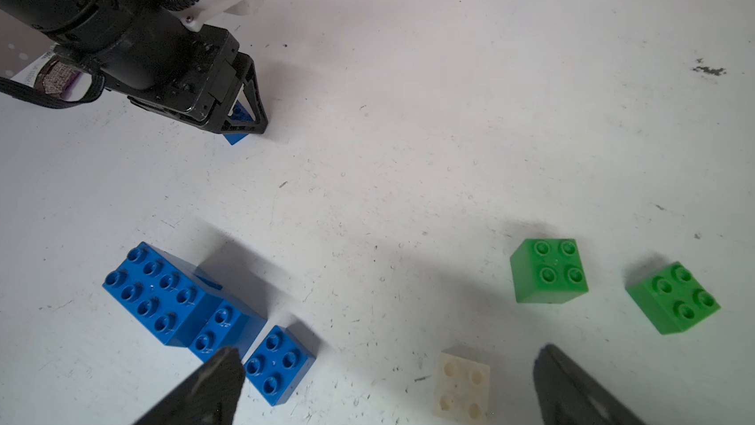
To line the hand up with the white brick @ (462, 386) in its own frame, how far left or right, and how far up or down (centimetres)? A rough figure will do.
The alignment correction needed for the white brick @ (462, 386) in the gripper's own frame is 4 cm right and 9 cm down.
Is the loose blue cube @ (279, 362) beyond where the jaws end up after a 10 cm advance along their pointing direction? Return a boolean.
False
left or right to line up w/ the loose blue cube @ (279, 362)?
Going by the photo, left.
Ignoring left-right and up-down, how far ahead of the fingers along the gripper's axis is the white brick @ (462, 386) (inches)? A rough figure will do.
2 in or so.
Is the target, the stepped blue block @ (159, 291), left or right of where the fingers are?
Left!
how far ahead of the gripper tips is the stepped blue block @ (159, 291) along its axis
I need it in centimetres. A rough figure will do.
About 7 cm, forward only.
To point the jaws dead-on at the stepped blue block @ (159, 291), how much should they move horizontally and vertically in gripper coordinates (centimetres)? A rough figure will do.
It's 14 cm left and 4 cm down in the gripper's frame.
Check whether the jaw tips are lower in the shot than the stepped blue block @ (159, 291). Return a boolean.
True.
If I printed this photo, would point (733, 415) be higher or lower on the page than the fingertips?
In the photo, point (733, 415) appears lower than the fingertips.
